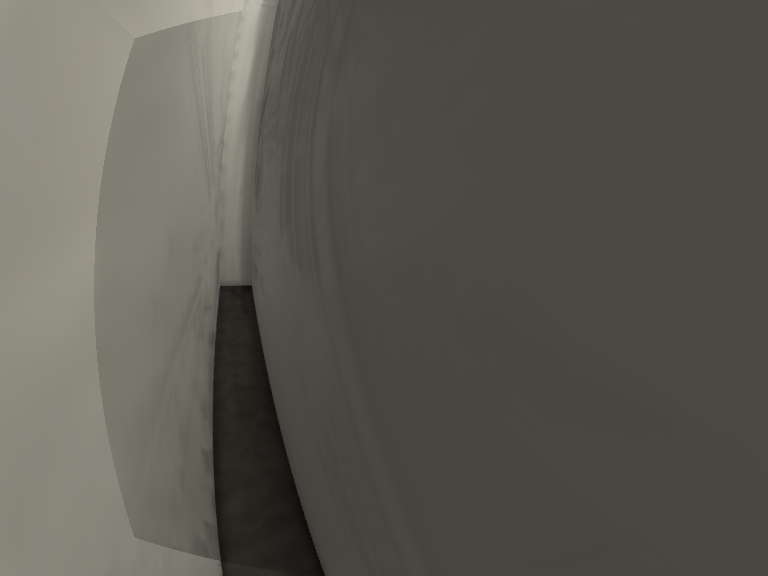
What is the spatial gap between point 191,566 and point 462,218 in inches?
14.83

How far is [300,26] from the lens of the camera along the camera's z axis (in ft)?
1.814

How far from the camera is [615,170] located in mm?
76

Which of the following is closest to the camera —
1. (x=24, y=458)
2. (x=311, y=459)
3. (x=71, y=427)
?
(x=24, y=458)

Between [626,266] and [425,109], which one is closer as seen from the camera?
[626,266]

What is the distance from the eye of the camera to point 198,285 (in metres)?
0.673

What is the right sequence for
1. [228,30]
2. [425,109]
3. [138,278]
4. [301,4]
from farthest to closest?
[228,30]
[301,4]
[138,278]
[425,109]

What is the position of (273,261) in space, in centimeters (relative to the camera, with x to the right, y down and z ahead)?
(-23.6, -5.7, 76.3)

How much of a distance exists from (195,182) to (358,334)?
0.493 metres

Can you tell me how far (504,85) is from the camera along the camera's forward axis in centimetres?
11.0

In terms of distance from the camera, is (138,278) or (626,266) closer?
(626,266)

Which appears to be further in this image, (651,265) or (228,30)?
(228,30)

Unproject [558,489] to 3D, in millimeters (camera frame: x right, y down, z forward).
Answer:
(53, 61, 91)

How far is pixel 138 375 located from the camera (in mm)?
217

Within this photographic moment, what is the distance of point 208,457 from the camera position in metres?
0.577

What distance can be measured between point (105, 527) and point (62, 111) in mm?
178

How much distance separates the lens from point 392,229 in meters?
0.200

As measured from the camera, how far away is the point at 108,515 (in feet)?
0.382

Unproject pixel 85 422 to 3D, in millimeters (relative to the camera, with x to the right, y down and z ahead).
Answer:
(-132, 60, 118)

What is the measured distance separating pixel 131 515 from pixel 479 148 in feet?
0.834

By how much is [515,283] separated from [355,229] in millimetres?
162

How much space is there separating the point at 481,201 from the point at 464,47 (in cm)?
6.9

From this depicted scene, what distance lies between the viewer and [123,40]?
0.134 meters
